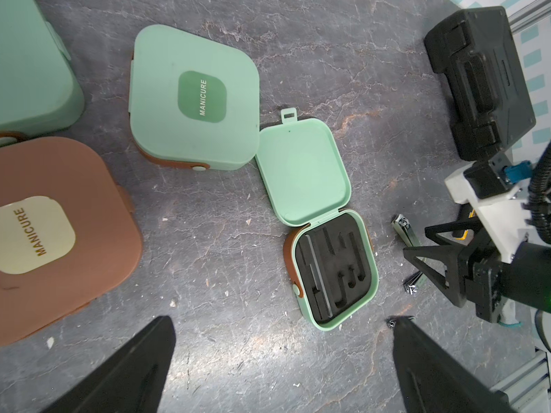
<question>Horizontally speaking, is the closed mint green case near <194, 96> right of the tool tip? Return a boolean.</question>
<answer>false</answer>
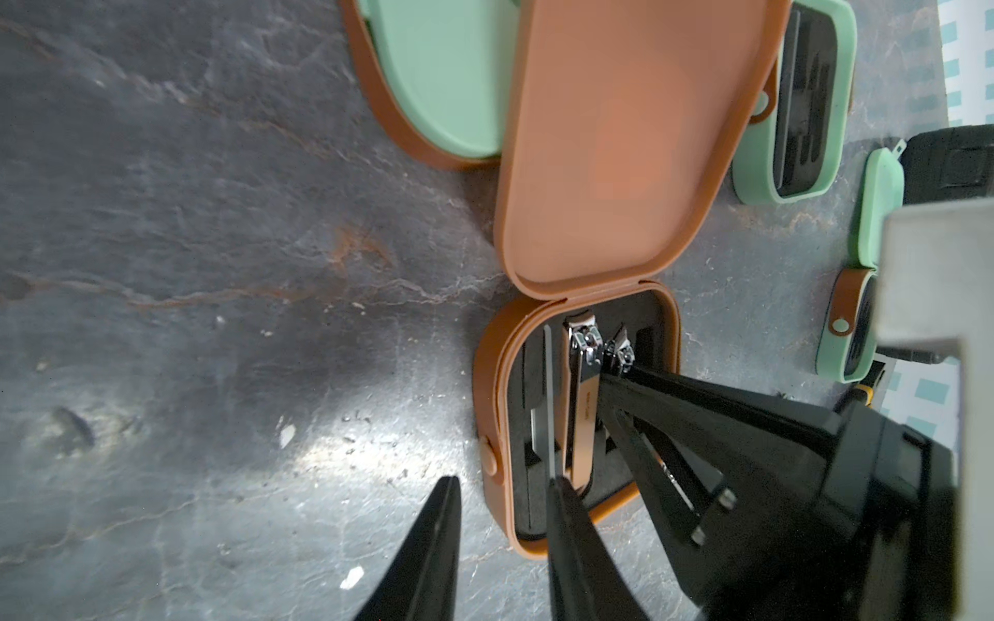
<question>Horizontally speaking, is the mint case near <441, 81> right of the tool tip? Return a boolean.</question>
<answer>false</answer>
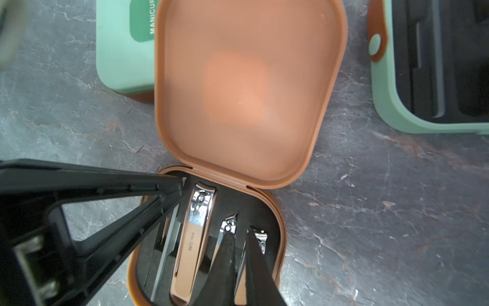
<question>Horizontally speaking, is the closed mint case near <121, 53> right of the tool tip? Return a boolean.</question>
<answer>false</answer>
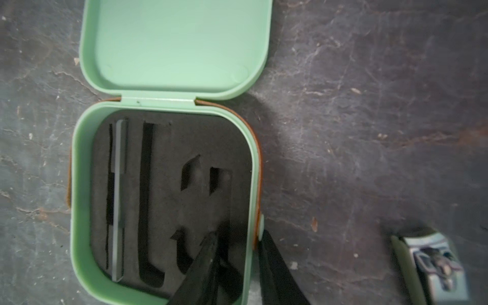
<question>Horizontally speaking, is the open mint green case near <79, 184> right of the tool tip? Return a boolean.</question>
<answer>false</answer>
